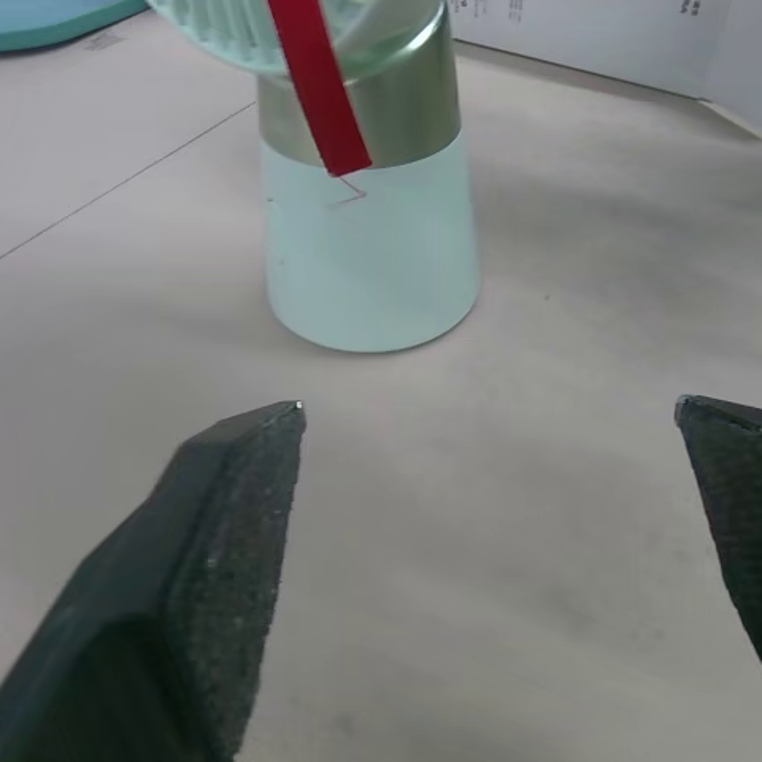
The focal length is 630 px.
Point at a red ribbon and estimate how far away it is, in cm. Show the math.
Location: (315, 88)
Edge pixels: (296, 91), (341, 76)
Size in pixels = √((341 - 296)² + (91 - 76)²) = 47 px
Actual size ≈ 1.0 cm
Distance = focal length × actual size / size in pixels = 630 × 1.0 / 47 = 13.4 cm
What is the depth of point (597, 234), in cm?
27.2
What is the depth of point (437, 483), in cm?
17.7
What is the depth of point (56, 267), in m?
0.243
